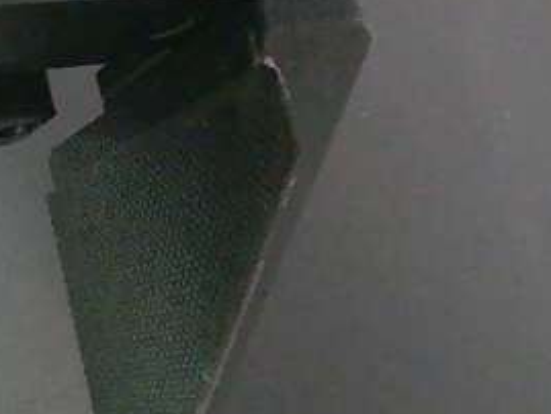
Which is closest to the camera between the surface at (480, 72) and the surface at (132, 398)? the surface at (132, 398)
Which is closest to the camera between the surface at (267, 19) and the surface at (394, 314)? the surface at (267, 19)
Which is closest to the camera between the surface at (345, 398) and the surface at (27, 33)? the surface at (27, 33)
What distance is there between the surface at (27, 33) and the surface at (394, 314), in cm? 43.9 cm
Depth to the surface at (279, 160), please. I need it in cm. 11.1 cm
